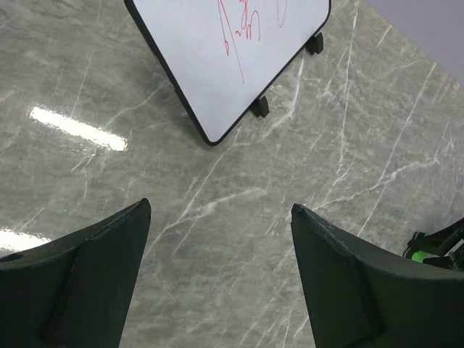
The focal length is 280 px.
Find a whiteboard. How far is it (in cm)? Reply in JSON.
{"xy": [221, 50], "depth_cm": 30.7}
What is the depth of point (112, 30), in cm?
34.2
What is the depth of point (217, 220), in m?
0.401
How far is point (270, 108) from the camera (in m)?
0.434
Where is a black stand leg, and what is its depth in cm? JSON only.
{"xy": [315, 45], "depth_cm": 44.1}
